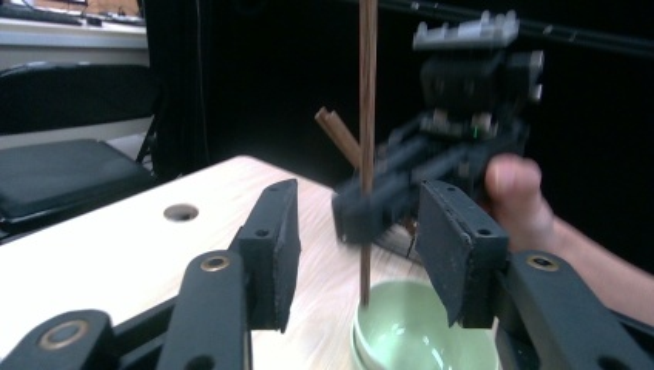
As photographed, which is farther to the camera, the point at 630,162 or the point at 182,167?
the point at 182,167

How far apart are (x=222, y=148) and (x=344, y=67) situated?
71.5 cm

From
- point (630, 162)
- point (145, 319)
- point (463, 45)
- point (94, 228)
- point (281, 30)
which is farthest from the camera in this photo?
point (281, 30)

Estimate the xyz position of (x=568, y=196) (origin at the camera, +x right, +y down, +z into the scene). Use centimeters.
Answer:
(78.8, 4.1, 107.7)

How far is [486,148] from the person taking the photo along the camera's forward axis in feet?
0.59

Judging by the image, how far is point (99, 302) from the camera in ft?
1.12

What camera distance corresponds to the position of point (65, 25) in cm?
124.2

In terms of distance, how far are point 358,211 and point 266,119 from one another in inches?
52.62

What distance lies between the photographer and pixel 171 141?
149.2 centimetres

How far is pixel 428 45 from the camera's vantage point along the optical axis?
0.20 metres

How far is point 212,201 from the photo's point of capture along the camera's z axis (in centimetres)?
55.2

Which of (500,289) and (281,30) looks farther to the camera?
(281,30)

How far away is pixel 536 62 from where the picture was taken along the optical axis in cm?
17.4

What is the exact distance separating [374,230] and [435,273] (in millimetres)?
59

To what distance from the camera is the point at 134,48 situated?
1.49 metres

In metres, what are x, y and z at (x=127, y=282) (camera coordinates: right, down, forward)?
(-0.222, 0.111, 0.370)

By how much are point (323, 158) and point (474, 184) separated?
3.917 feet
